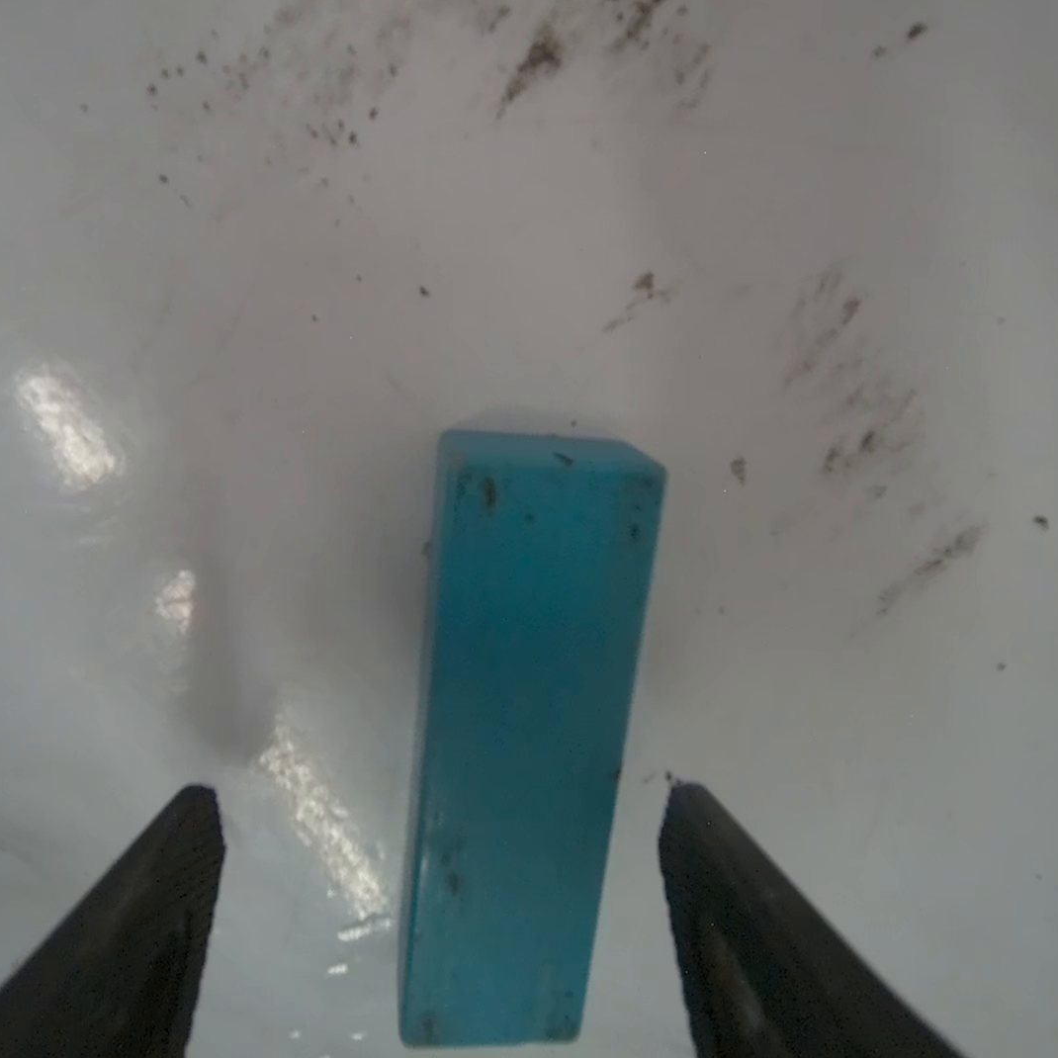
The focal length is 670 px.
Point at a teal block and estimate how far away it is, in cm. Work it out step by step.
Pixel: (548, 512)
Edge pixels: (418, 735), (622, 751)
Apparent size = √((622 − 418)² + (751 − 735)²) = 205 px
Physical size ≈ 2.9 cm
Depth = focal length × physical size / apparent size = 670 × 2.9 / 205 = 9.5 cm
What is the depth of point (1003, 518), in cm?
10.9
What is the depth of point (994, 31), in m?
0.092
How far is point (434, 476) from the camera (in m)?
0.099
